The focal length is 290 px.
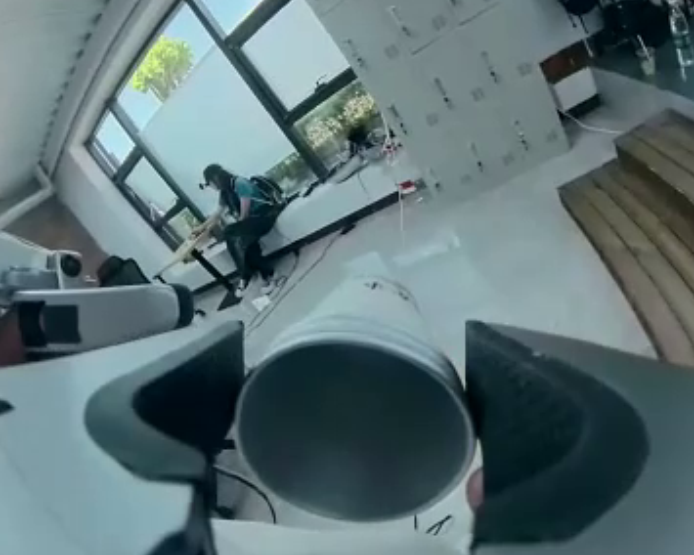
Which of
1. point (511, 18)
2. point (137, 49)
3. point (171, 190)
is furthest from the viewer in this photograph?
point (171, 190)

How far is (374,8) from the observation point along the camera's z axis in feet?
3.701

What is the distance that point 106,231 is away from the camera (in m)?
3.748

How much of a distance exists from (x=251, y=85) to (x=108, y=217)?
304.4 cm

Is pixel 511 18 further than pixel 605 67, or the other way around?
pixel 605 67

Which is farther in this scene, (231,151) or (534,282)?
(231,151)

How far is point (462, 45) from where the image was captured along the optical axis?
1199 mm

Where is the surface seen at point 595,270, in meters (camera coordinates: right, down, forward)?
(1.005, 0.037, 1.017)

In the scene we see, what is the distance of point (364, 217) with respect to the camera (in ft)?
8.736

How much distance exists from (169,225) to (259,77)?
8.449 feet

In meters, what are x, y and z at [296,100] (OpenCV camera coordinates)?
(-0.480, -1.572, 2.306)

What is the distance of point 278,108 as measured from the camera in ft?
7.686

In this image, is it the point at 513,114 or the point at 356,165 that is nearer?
the point at 513,114

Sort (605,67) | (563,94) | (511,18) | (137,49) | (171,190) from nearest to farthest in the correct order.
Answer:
(511,18) → (605,67) → (563,94) → (137,49) → (171,190)

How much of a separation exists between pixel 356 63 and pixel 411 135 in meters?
0.557

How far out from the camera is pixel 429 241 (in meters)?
1.866

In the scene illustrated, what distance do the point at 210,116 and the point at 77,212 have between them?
3.150 metres

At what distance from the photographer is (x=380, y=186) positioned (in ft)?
7.939

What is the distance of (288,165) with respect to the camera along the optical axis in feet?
9.077

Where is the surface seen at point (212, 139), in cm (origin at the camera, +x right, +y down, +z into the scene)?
(-144.8, -137.2, 269.2)

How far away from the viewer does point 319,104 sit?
2.281 metres

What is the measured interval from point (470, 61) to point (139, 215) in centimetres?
444.2

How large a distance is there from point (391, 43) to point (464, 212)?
1153 mm
